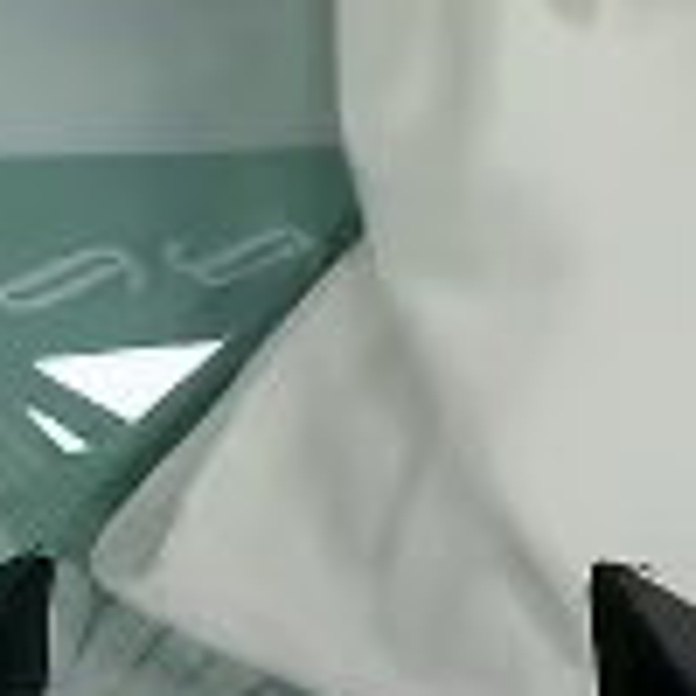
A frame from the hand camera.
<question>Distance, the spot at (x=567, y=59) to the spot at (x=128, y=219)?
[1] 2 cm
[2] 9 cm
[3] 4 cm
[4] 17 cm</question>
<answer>[2]</answer>
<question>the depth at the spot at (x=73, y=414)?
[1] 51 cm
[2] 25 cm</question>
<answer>[2]</answer>
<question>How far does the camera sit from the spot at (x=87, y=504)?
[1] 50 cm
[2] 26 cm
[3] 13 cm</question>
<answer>[2]</answer>
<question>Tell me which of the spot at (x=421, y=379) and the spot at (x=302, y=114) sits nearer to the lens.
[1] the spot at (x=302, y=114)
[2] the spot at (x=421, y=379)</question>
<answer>[1]</answer>
